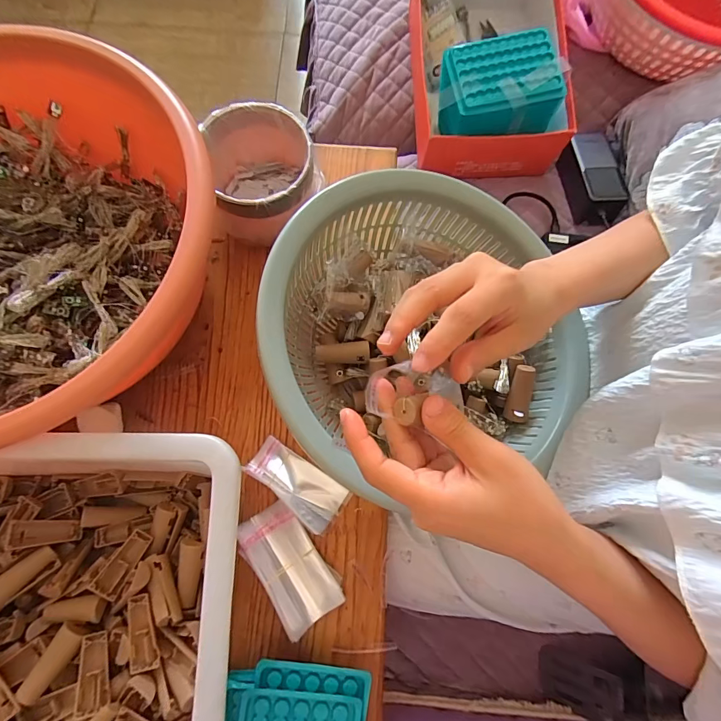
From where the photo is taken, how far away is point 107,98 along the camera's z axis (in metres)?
0.372

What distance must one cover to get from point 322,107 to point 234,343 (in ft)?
1.523

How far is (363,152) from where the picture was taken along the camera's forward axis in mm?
483

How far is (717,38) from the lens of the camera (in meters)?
0.492

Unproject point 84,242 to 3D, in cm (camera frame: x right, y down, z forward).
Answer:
(-28.3, -12.2, 41.0)

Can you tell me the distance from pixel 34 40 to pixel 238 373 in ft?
1.076

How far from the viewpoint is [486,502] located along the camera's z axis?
0.202 meters

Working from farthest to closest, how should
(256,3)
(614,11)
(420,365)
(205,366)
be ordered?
1. (256,3)
2. (614,11)
3. (205,366)
4. (420,365)

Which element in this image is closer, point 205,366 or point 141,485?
point 141,485

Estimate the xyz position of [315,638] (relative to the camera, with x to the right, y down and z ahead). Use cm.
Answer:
(-4.0, 25.0, 35.9)

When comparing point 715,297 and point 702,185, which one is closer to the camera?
point 715,297

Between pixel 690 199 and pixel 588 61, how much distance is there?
48.2cm

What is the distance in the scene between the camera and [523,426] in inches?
14.46

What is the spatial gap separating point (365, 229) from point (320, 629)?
1.223 feet

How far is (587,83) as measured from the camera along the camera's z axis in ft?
1.993

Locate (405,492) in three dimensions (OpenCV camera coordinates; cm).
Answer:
(2.3, 6.7, 20.2)

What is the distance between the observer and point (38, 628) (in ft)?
1.019

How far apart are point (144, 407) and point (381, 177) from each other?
319 millimetres

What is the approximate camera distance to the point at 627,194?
20.37 inches

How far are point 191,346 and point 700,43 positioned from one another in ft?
2.374

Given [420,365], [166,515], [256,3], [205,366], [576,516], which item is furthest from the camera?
[256,3]

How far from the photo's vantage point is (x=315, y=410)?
355 mm

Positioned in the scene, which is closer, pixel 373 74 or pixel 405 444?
pixel 405 444
